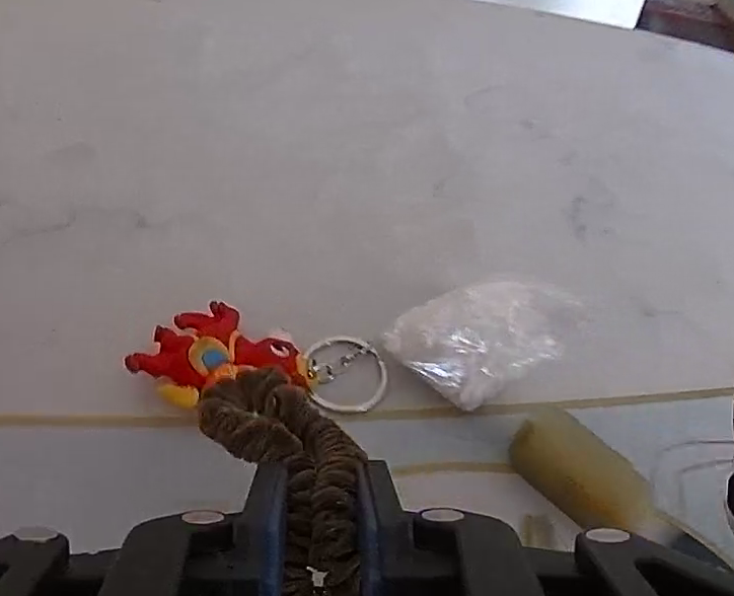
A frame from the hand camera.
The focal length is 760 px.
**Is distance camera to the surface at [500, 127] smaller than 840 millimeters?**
Yep.

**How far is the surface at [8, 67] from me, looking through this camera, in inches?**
Roughly 13.2 inches.

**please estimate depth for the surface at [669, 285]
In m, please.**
Roughly 0.312 meters.

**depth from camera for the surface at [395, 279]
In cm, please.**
Roughly 28.6 centimeters.

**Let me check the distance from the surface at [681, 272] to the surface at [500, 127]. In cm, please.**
Roughly 11.4 centimeters.

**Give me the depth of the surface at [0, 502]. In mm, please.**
Roughly 200 millimeters.

